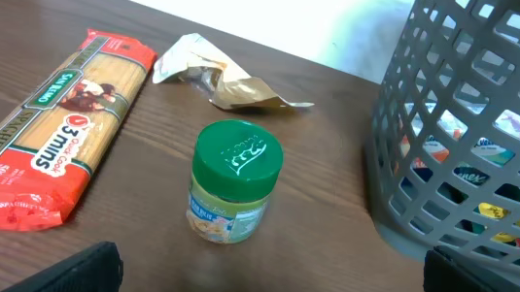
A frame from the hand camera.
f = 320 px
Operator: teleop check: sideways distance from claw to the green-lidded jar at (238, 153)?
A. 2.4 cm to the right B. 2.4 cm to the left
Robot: B.
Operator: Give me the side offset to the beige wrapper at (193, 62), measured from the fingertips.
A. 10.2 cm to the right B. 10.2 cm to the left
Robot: B.
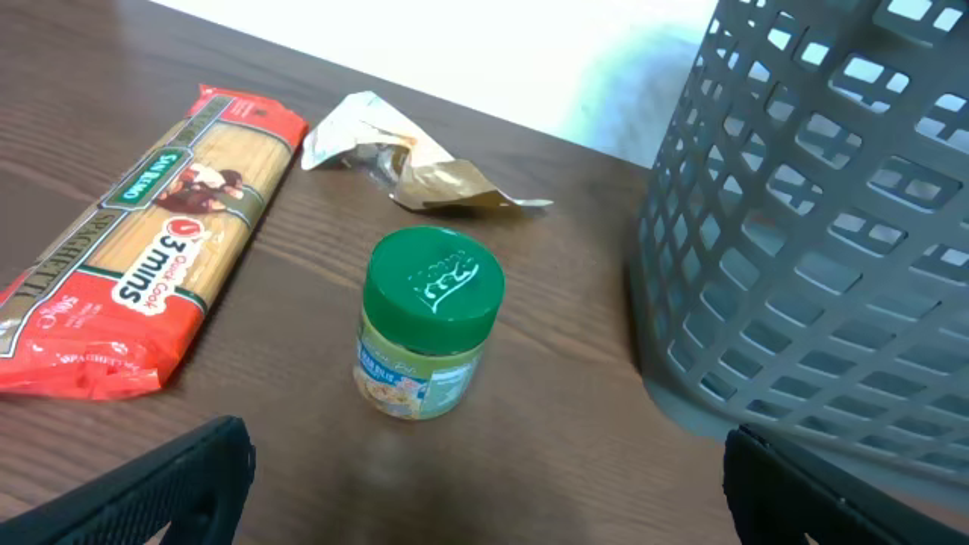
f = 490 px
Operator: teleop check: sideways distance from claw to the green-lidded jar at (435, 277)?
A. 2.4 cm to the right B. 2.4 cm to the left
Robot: B.
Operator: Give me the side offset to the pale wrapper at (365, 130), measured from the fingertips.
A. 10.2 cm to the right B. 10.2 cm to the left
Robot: B.
